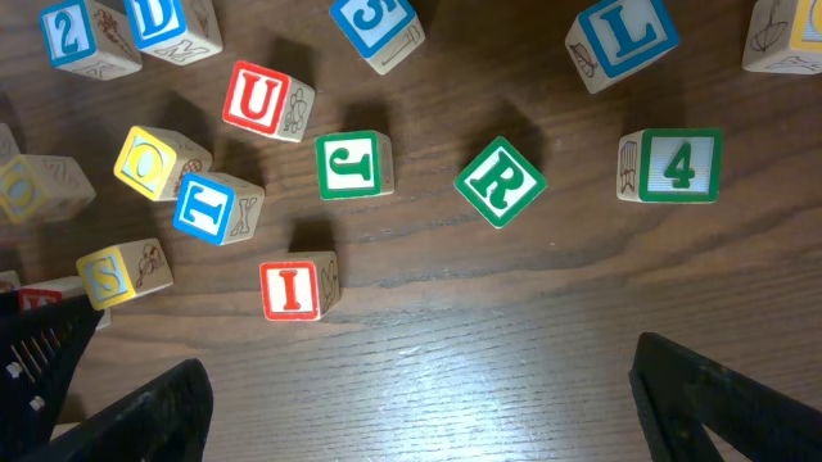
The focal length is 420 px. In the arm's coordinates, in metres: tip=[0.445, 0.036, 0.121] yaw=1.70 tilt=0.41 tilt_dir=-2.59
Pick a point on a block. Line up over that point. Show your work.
Block: pixel (623, 34)
Spot straight below the gripper: (451, 281)
Gap right in the image ≈ 0.071 m
Gap up in the image ≈ 0.110 m
Image right, in the arm's axes = (cos(yaw), sin(yaw)) = (cos(1.70), sin(1.70)) = (-0.129, 0.992)
Image up, in the arm's axes = (-sin(yaw), cos(yaw)) = (-0.992, -0.129)
Move = gap right × image right + gap up × image up = 0.071 × (-0.129, 0.992) + 0.110 × (-0.992, -0.129) = (-0.118, 0.056) m
Goal = tip + move = (0.445, 0.036) + (-0.118, 0.056) = (0.327, 0.092) m
Distance to move = √((-0.118)² + 0.056²) = 0.131 m
Lined up before moving (within 0.02 m)? 0.131 ≥ 0.02, so no
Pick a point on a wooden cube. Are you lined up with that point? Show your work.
Wooden cube: pixel (301, 277)
Spot straight below the gripper: (451, 281)
Gap right in the image ≈ -0.071 m
Gap up in the image ≈ 0.005 m
Image right, in the arm's axes = (cos(yaw), sin(yaw)) = (cos(1.70), sin(1.70)) = (-0.129, 0.992)
Image up, in the arm's axes = (-sin(yaw), cos(yaw)) = (-0.992, -0.129)
Move = gap right × image right + gap up × image up = -0.071 × (-0.129, 0.992) + 0.005 × (-0.992, -0.129) = (0.004, -0.071) m
Goal = tip + move = (0.445, 0.036) + (0.004, -0.071) = (0.449, -0.035) m
Distance to move = √(0.004² + (-0.071)²) = 0.071 m
Lined up (within 0.02 m)? 0.071 ≥ 0.02, so no
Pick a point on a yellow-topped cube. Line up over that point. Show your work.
Yellow-topped cube: pixel (161, 155)
Spot straight below the gripper: (451, 281)
Gap right in the image ≈ -0.145 m
Gap up in the image ≈ 0.065 m
Image right, in the arm's axes = (cos(yaw), sin(yaw)) = (cos(1.70), sin(1.70)) = (-0.129, 0.992)
Image up, in the arm's axes = (-sin(yaw), cos(yaw)) = (-0.992, -0.129)
Move = gap right × image right + gap up × image up = -0.145 × (-0.129, 0.992) + 0.065 × (-0.992, -0.129) = (-0.046, -0.152) m
Goal = tip + move = (0.445, 0.036) + (-0.046, -0.152) = (0.399, -0.116) m
Distance to move = √((-0.046)² + (-0.152)²) = 0.159 m
Lined up before moving (within 0.02 m)? 0.159 ≥ 0.02, so no
